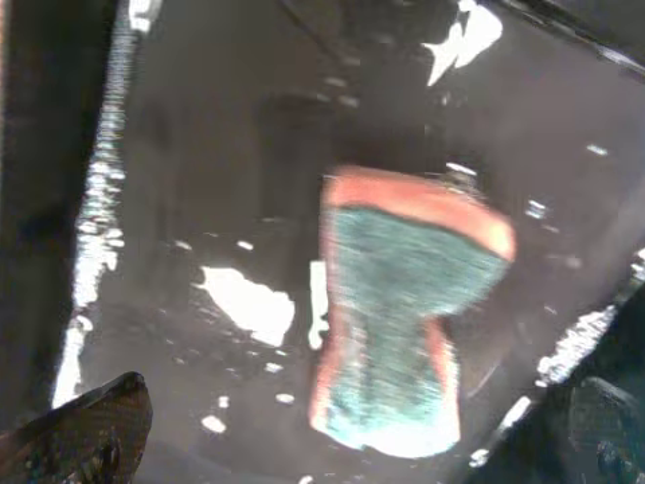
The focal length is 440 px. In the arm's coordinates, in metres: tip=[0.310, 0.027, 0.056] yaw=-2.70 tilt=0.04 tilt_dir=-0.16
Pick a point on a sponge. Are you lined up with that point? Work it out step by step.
Sponge: pixel (407, 323)
Going straight down, the gripper lands at: (363, 306)
Error right in the picture ≈ 0.013 m
Error up in the picture ≈ -0.005 m
Picture right, in the arm's axes = (cos(yaw), sin(yaw)) = (cos(-2.70), sin(-2.70)) = (-0.904, -0.427)
Picture up, in the arm's axes = (-sin(yaw), cos(yaw)) = (0.427, -0.904)
Move = error right * picture right + error up * picture up = 0.013 * (-0.904, -0.427) + (-0.005) * (0.427, -0.904) = (-0.014, -0.001) m
New position = tip + move = (0.310, 0.027) + (-0.014, -0.001) = (0.296, 0.026) m
Length of the move = sqrt((-0.014)^2 + (-0.001)^2) = 0.014 m
Lined up (within 0.02 m)? 0.014 < 0.02, so yes
